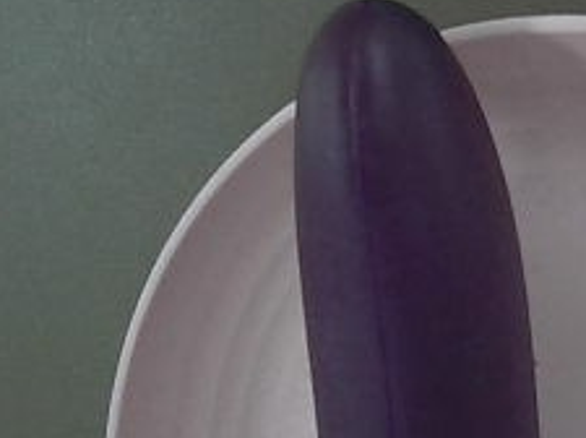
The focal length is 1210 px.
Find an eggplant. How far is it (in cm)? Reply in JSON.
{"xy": [412, 282], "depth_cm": 20.0}
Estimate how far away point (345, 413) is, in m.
0.209
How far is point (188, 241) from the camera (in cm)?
25.1
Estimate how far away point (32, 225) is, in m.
0.306
